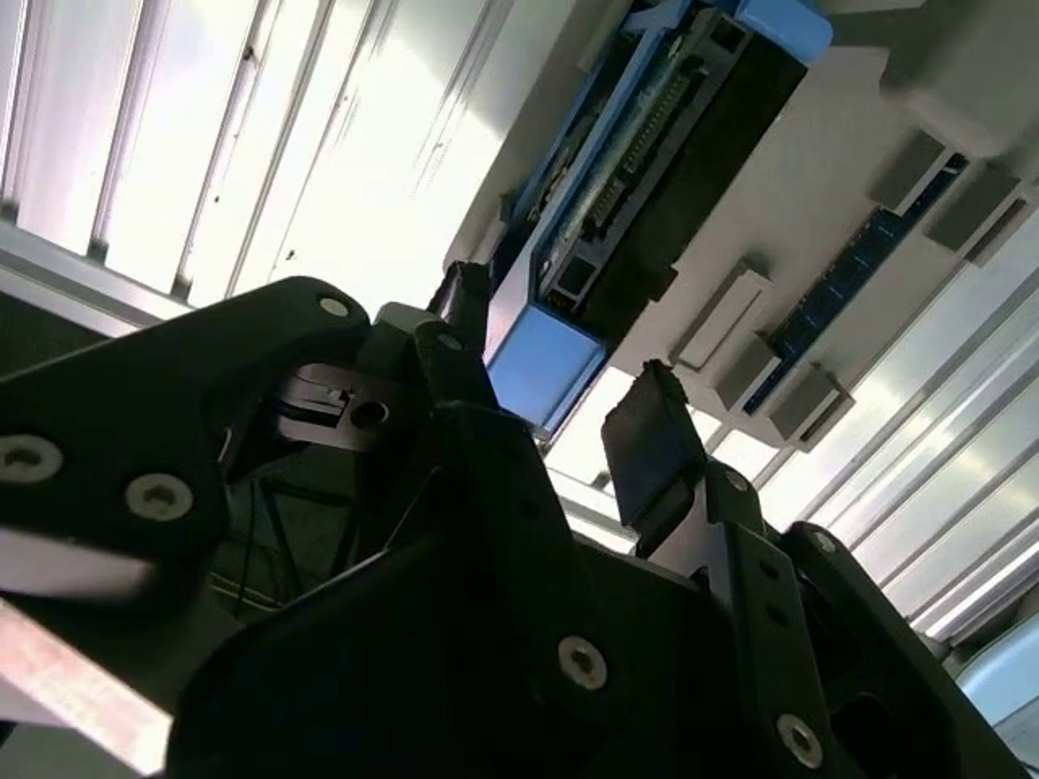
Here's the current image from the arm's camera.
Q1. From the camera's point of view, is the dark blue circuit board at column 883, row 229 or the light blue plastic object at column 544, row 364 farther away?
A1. The dark blue circuit board

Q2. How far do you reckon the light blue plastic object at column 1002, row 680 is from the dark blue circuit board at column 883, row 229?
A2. 31.7 centimeters

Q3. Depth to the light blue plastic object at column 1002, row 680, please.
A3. 39.8 centimeters

